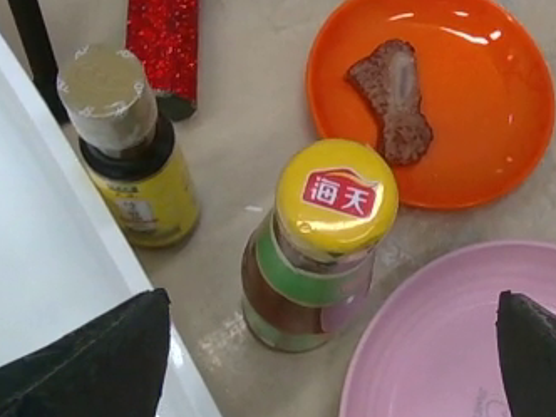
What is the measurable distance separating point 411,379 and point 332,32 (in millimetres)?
204

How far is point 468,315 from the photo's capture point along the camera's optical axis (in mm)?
355

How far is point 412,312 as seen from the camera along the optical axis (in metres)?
0.341

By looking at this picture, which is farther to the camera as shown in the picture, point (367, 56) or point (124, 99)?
point (367, 56)

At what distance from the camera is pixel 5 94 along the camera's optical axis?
342 mm

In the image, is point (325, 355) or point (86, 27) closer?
point (325, 355)

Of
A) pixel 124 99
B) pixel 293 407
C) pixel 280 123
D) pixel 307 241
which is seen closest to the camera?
pixel 307 241

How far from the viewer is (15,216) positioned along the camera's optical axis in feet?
1.186

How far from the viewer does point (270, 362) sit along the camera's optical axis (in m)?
0.345

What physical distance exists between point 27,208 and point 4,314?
5.5 centimetres

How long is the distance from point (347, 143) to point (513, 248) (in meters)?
0.198

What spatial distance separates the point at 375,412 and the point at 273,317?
108mm

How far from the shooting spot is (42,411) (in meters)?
0.095

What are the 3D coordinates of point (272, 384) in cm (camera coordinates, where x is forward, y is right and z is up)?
(34.2, -0.2, -9.1)

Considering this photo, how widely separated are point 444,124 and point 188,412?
219 mm

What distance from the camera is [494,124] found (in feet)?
1.262

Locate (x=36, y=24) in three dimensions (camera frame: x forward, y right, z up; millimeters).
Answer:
(332, -116, 89)

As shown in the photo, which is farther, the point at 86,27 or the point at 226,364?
the point at 86,27

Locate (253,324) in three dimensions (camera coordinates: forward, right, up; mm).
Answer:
(305, -10, -53)

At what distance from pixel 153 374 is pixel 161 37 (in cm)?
25.5

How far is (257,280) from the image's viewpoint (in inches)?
9.43

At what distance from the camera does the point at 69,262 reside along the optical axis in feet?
1.152

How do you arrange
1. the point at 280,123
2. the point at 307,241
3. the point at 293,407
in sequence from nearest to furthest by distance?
the point at 307,241 → the point at 293,407 → the point at 280,123
